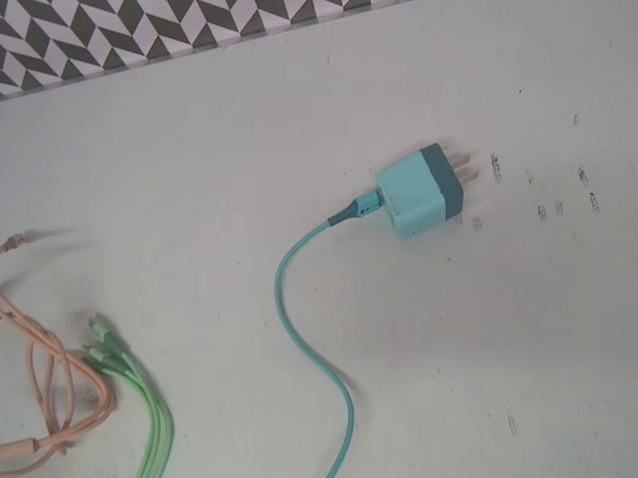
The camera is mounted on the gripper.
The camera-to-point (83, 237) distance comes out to 34 centimetres.
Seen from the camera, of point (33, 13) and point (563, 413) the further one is point (33, 13).
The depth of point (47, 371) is 29 centimetres.
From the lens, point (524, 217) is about 25 centimetres away.
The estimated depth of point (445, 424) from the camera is 21 centimetres.
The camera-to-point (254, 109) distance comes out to 35 centimetres.
